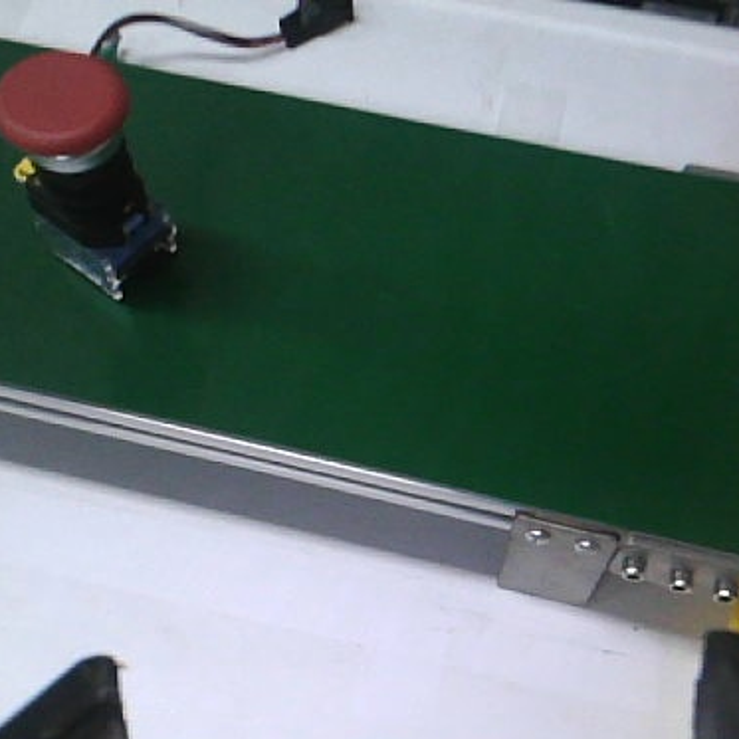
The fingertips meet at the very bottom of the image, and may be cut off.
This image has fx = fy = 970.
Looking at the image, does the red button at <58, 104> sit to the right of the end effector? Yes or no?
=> No
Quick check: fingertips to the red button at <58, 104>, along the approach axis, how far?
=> 7.8 in
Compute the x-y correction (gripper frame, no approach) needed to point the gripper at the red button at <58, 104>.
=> Left: 4.0 in and up: 2.6 in
